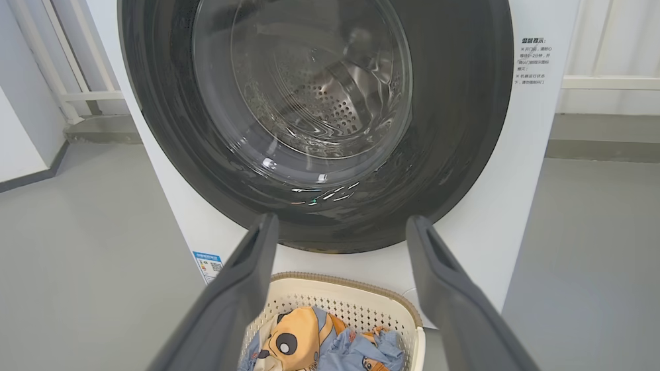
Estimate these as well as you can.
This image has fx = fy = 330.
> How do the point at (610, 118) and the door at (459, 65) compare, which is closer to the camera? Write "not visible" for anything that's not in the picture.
door at (459, 65)
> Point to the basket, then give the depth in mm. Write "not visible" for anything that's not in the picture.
(366, 303), 540 millimetres
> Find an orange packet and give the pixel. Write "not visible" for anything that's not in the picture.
not visible
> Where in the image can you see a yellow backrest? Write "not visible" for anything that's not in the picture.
not visible
